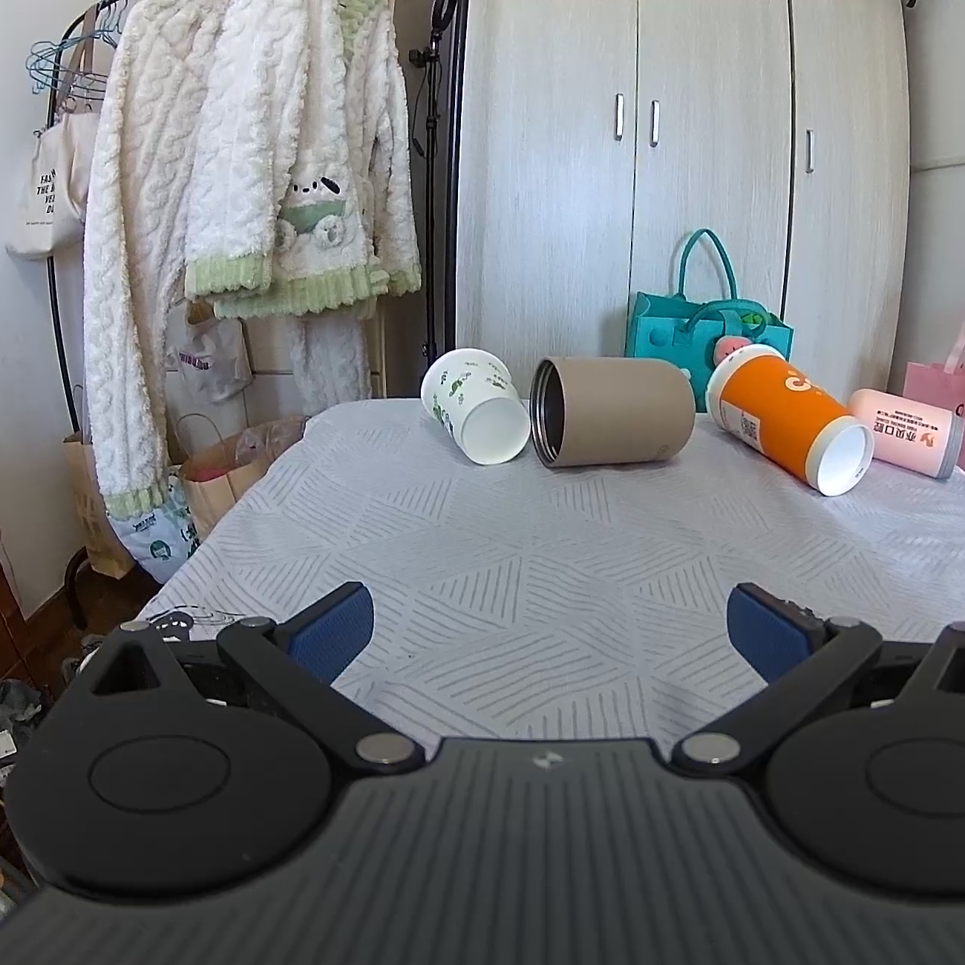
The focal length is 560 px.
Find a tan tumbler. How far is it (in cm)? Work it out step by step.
Position in the image: (612, 422)
Opposite edges: (611, 358), (611, 465)
Size in the image = 465 - 358 = 107 px
True size ~ 7.3 cm
Depth = focal length * true size / size in the image = 560 * 7.3 / 107 = 38.2 cm
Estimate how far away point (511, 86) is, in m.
0.88
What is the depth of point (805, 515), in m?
0.33
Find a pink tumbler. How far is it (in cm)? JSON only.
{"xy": [909, 433], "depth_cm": 40.4}
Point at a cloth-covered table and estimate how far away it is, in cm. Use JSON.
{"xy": [538, 565], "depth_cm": 27.5}
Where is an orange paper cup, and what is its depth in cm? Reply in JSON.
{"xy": [790, 427], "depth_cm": 37.9}
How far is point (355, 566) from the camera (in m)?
0.26
